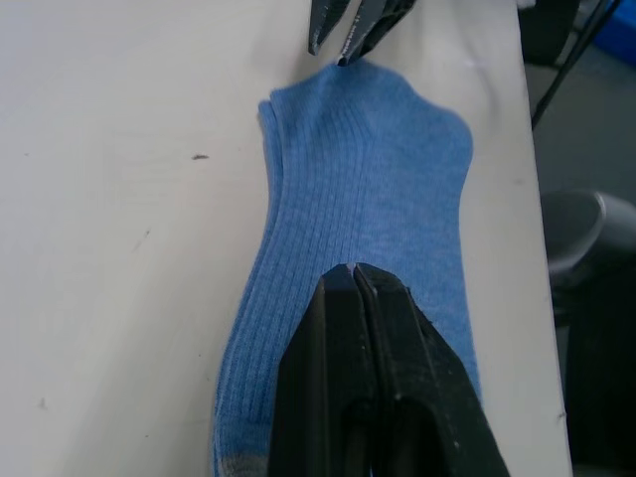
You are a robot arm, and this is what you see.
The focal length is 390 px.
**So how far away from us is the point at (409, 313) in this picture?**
Around 0.070 metres

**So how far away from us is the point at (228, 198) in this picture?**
Around 0.167 metres

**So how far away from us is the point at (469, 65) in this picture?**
Around 0.244 metres

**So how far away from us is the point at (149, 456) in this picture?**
Around 0.110 metres

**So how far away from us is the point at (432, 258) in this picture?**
Around 0.151 metres

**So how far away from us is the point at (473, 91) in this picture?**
Around 0.228 metres

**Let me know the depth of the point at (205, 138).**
Around 0.188 metres

